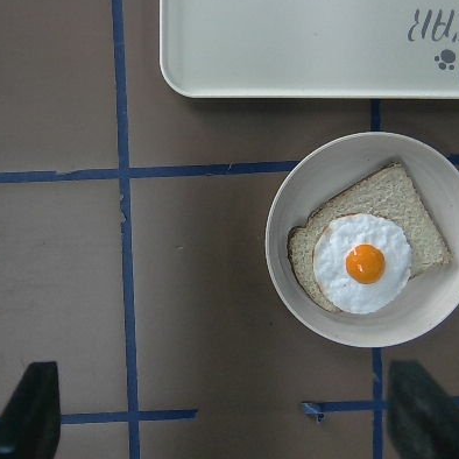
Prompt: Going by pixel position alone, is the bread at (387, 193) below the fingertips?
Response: no

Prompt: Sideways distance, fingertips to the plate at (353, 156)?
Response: 147 mm to the right

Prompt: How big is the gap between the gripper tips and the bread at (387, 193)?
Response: about 384 mm

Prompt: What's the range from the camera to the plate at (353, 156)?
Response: about 497 mm

